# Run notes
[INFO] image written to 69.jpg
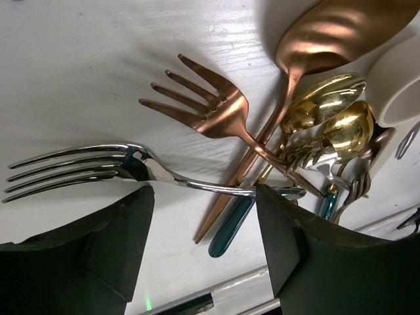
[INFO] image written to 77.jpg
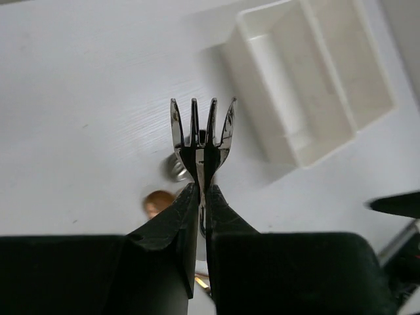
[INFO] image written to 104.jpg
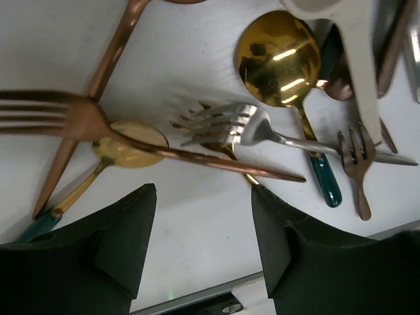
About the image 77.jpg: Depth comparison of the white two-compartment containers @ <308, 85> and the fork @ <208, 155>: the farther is the white two-compartment containers.
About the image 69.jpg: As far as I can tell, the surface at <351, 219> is 36.3 cm from the camera.
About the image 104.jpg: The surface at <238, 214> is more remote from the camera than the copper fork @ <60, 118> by 11.2 cm.
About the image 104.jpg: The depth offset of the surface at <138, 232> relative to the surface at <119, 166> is -4.4 cm.
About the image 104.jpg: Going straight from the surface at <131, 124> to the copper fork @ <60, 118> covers 3.3 cm.
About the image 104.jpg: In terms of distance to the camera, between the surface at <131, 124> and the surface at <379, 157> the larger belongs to the surface at <379, 157>.
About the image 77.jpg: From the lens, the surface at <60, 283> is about 3.1 cm away.
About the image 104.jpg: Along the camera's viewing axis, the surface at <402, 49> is 13.4 cm out.
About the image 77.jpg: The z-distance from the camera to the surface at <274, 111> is 40.4 cm.
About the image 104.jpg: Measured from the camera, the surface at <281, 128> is 16.7 cm away.
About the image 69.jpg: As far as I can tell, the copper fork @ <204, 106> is 11.1 cm from the camera.
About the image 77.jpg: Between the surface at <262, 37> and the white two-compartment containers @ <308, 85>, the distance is 13.2 cm.
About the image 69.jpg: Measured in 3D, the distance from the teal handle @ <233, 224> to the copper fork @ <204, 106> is 11.5 cm.
